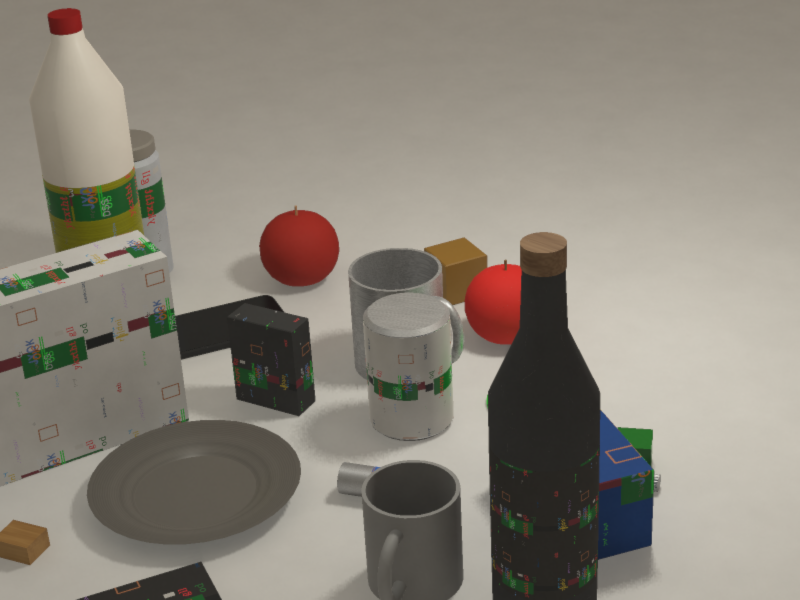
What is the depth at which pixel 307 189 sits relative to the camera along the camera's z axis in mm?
1798

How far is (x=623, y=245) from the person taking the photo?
1.63m

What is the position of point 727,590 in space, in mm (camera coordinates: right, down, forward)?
(242, 214, 1136)

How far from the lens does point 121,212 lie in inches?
58.25

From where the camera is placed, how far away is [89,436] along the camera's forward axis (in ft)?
4.34

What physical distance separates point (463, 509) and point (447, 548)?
12.0 centimetres

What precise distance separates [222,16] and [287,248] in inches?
36.93

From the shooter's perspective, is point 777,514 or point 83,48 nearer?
point 777,514

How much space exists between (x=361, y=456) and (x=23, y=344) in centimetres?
29.6

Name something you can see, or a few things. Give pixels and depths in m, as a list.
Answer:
- box (271, 359): 1.354 m

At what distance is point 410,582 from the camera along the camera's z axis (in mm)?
1123

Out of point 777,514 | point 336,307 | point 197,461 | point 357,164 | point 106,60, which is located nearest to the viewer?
point 777,514

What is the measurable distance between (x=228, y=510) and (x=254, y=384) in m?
0.16

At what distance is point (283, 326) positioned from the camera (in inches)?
52.63

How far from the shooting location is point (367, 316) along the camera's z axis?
4.264ft

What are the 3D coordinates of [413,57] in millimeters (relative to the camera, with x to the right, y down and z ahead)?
(19, -343, 2176)

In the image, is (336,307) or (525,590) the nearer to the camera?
(525,590)

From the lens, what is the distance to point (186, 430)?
1334 mm
